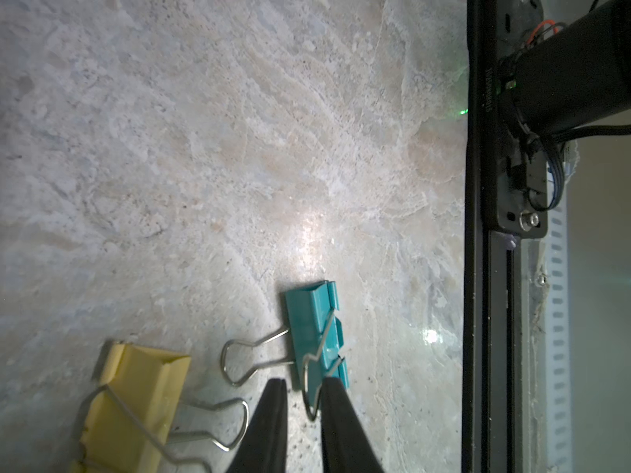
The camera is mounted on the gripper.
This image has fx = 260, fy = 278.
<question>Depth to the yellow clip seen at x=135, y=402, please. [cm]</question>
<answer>8.7 cm.</answer>
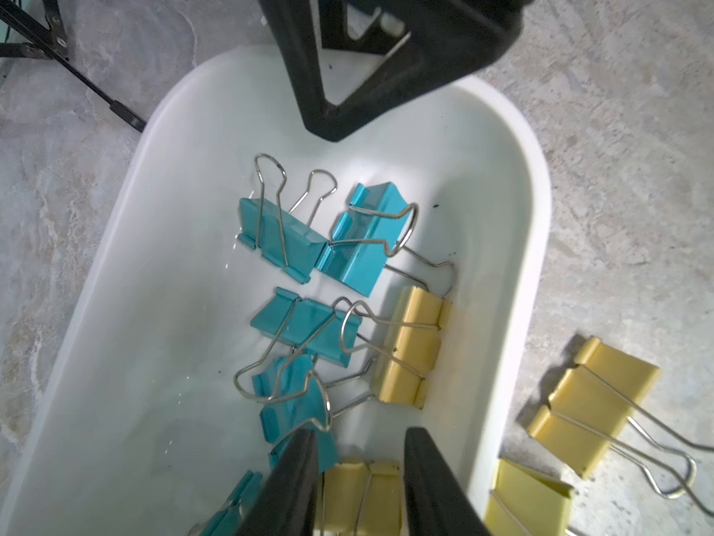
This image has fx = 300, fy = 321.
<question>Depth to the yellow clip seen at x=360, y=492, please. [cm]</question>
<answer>14.0 cm.</answer>
